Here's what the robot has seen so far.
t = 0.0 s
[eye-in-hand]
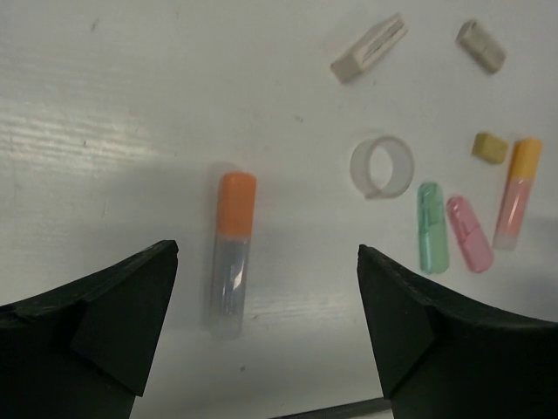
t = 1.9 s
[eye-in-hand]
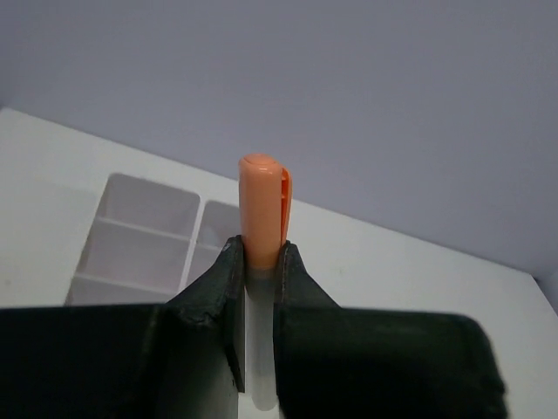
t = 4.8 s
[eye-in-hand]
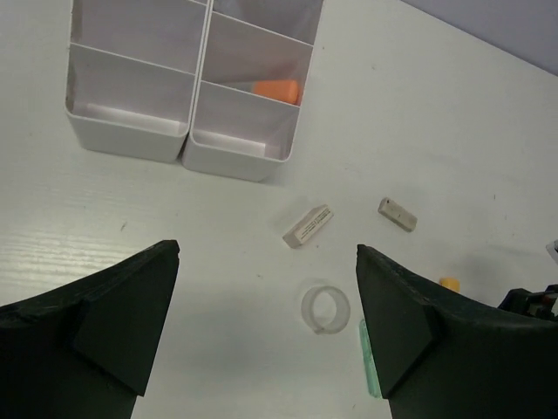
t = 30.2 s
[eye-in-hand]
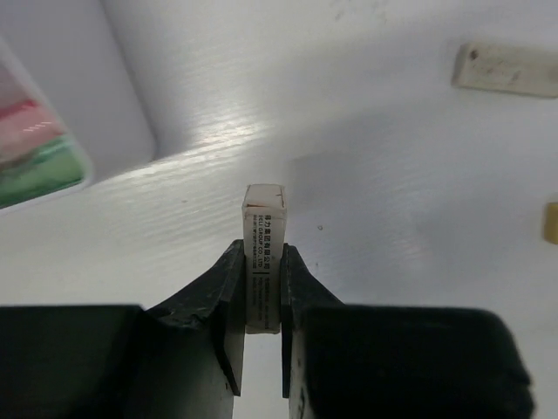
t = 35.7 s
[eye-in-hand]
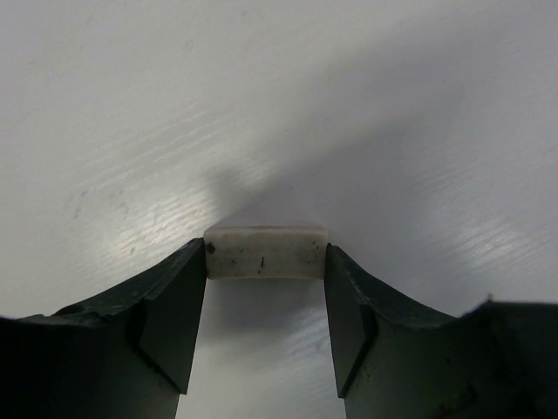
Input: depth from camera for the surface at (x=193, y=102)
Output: 5.7 inches
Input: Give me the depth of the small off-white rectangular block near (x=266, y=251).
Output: 5.5 inches
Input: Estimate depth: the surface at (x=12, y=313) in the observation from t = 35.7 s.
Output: 6.3 inches
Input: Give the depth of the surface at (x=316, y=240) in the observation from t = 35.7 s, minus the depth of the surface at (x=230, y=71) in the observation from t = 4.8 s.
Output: -7.7 inches
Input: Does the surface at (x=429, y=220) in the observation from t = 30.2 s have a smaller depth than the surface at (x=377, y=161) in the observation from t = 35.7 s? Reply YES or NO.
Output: NO
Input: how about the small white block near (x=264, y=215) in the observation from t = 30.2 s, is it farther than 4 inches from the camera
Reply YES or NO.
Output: YES
